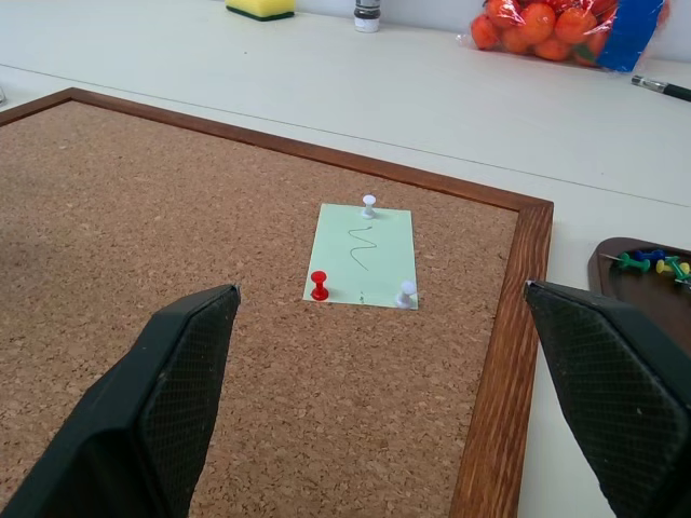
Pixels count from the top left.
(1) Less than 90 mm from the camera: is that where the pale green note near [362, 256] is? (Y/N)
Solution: N
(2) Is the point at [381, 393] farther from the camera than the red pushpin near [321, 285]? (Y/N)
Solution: N
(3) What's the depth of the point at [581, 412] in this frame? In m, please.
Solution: 0.080 m
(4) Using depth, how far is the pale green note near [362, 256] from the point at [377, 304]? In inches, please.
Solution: 1.3 in
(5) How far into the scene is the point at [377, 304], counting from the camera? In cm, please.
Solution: 18.5 cm
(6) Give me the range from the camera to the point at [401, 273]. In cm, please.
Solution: 20.0 cm
